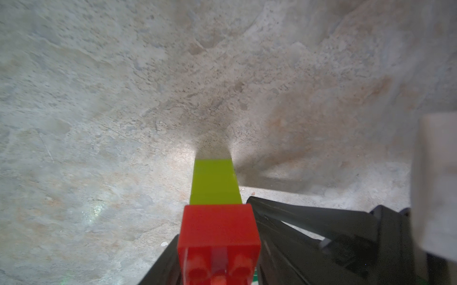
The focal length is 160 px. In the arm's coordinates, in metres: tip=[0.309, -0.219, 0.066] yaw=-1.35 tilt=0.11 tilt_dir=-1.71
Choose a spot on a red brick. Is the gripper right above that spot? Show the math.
Red brick: at (219, 227)
Going straight down, the gripper lands at: (216, 180)
Gap right in the image ≈ -0.002 m
Gap up in the image ≈ 0.031 m (measured in the arm's xy plane; from this camera angle, the point appears below the landing spot)
Image right, in the arm's axes = (cos(yaw), sin(yaw)) = (cos(-1.35), sin(-1.35)) = (0.219, -0.976)
Image up, in the arm's axes = (-sin(yaw), cos(yaw)) = (0.976, 0.219)
Move = gap right × image right + gap up × image up = -0.002 × (0.219, -0.976) + 0.031 × (0.976, 0.219) = (0.030, 0.009) m
New position = tip + move = (0.309, -0.219) + (0.030, 0.009) = (0.339, -0.210) m
Distance to move = √(0.030² + 0.009²) = 0.031 m
Lined up (within 0.02 m)? 0.031 ≥ 0.02, so no
